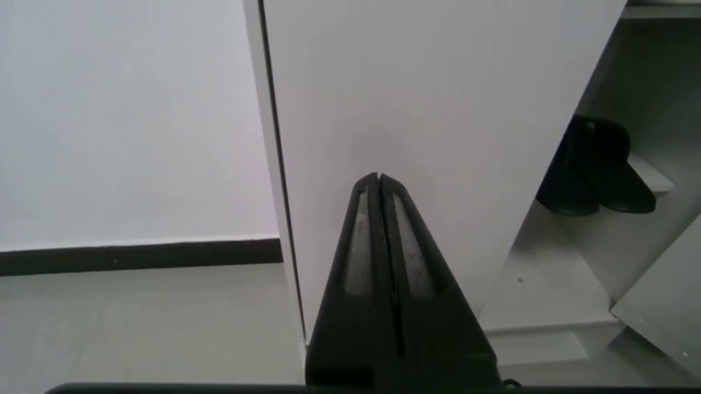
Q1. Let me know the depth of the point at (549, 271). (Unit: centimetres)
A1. Approximately 58.5 cm.

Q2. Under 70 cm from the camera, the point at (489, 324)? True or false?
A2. True.

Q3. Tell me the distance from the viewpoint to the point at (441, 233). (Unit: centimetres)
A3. Approximately 34.8 cm.

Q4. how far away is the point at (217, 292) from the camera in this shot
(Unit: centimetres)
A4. Approximately 69.8 cm.

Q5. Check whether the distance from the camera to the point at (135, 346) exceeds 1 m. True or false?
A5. False.

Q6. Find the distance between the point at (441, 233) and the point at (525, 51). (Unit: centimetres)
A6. Approximately 17.4 cm.

